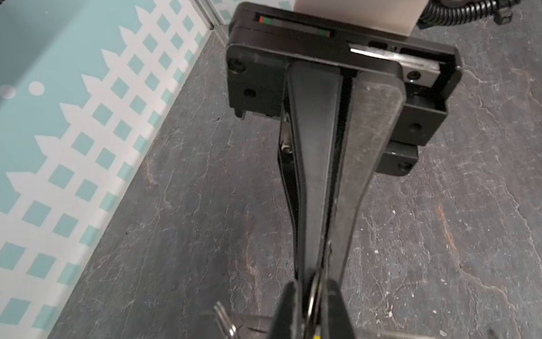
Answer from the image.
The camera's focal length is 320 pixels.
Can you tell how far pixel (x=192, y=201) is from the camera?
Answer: about 0.566 m
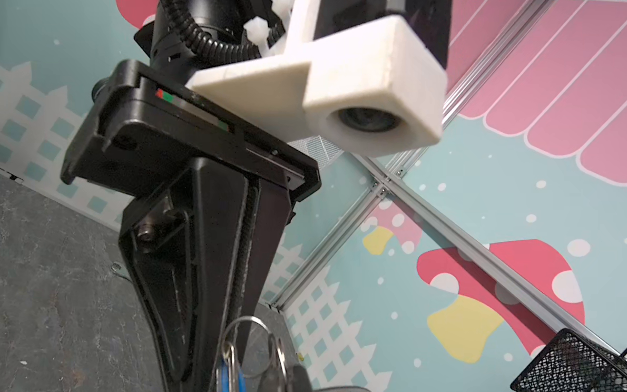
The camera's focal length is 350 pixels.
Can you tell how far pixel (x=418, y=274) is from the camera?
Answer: about 0.740 m
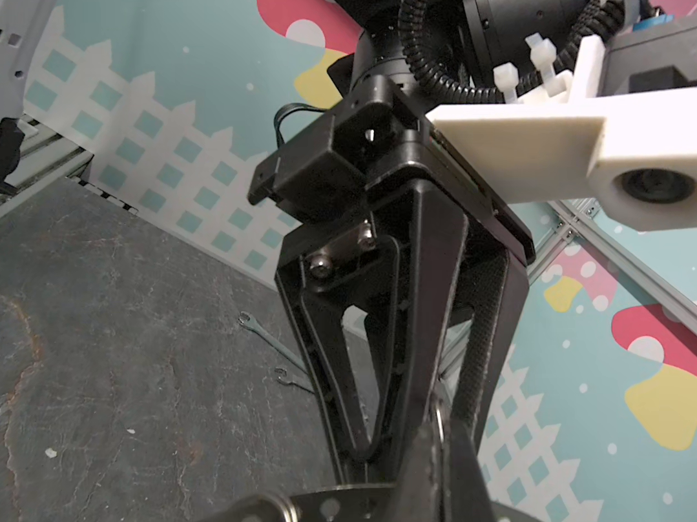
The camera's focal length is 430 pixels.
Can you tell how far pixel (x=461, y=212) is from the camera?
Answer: about 0.134 m
